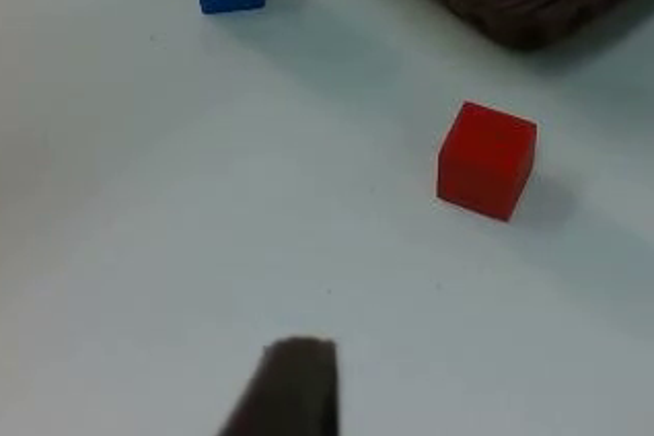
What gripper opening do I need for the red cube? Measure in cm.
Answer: About 3.2 cm across.
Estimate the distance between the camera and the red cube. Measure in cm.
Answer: The camera is 45.5 cm from the red cube.
